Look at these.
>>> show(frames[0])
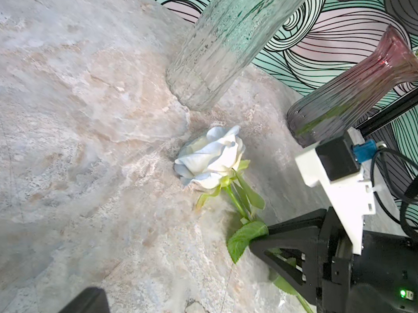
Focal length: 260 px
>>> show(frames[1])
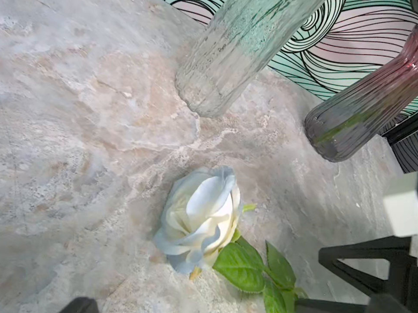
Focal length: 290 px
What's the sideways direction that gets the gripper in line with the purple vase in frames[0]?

right

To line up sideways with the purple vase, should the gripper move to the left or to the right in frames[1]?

right

